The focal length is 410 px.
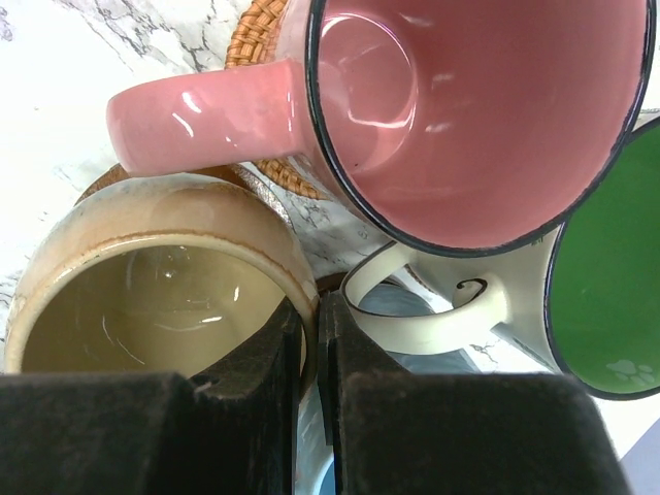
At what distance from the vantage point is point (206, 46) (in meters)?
0.180

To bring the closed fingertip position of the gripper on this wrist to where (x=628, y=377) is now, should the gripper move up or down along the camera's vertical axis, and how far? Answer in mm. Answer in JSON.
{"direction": "down", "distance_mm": 31}

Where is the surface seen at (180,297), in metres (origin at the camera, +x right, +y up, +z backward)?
(-0.063, -0.020, -0.169)

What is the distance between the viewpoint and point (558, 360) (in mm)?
132

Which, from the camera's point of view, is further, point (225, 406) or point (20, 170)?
point (20, 170)

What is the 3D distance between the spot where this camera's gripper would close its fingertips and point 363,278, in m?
0.045

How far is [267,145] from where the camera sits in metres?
0.087

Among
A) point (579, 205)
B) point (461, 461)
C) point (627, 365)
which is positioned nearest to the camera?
point (461, 461)

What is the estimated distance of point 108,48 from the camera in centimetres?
17.0

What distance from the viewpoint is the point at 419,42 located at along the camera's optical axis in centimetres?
17.9

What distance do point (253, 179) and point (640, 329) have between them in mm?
182

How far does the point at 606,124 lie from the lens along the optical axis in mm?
104

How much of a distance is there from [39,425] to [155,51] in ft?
0.598

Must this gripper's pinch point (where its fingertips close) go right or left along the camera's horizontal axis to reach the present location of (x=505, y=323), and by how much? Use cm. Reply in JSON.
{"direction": "right", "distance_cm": 7.0}

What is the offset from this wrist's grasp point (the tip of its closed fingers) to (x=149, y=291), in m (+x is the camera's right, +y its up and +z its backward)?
(-0.067, 0.001, -0.013)

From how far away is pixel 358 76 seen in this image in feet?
0.646

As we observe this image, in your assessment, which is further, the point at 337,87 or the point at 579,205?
the point at 337,87

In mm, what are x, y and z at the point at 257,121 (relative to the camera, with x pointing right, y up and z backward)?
(-16, 27, -85)

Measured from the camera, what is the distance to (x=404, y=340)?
0.141m

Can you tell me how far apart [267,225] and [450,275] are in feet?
0.274

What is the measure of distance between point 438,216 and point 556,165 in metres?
0.035

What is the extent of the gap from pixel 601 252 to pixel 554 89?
124mm

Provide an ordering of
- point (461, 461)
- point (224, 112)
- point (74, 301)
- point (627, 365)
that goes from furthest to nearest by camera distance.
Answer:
point (627, 365)
point (74, 301)
point (224, 112)
point (461, 461)

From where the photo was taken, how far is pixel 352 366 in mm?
81

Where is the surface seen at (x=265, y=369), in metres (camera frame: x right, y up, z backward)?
(-0.013, -0.023, -0.079)

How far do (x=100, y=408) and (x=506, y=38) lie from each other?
0.134 metres

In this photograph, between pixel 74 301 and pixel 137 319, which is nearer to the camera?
pixel 74 301
